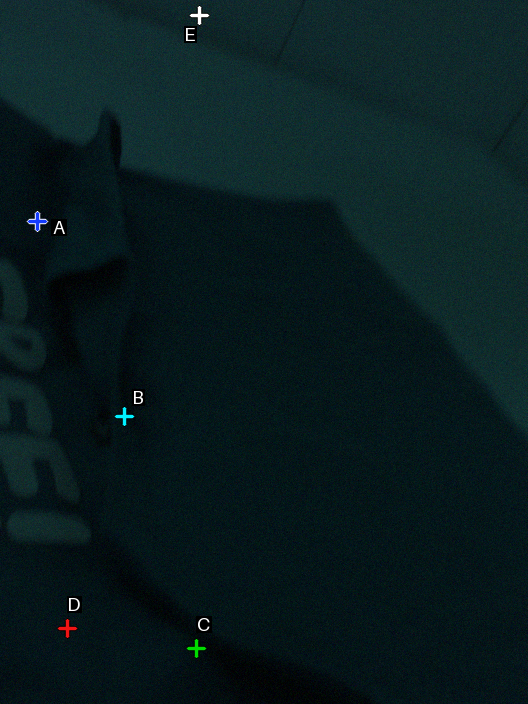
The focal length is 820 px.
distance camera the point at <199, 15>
Its depth is about 102.6 cm.
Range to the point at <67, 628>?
About 31.8 cm.
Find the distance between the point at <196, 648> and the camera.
I'd say 33.3 cm.
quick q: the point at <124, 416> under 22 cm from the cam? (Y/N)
N.
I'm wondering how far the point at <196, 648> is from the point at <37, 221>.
Straight line: 30.2 cm.
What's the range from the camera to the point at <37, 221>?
Roughly 52.6 cm.
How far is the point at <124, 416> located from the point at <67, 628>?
Roughly 12.7 cm in a straight line.
